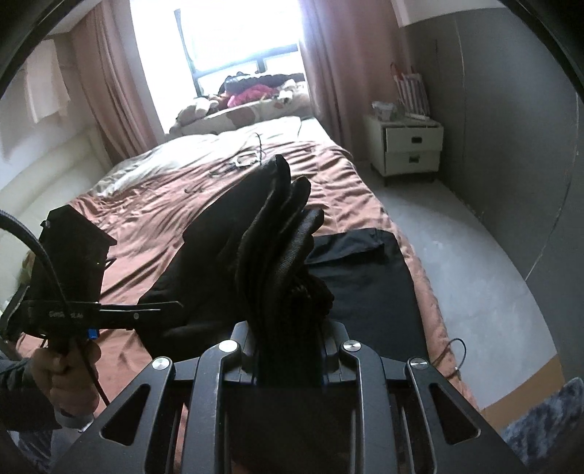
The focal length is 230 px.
Question: At what distance from the camera does point (100, 152) appear? Reply in plain English.
Answer: It's 115.7cm away.

Question: What's the depth to point (180, 385)? Reply in plain English.
Answer: The depth is 6.2cm.

Question: Please estimate how far point (350, 377) lies from point (100, 152). Reply in plain English.
Answer: Around 191.2cm.

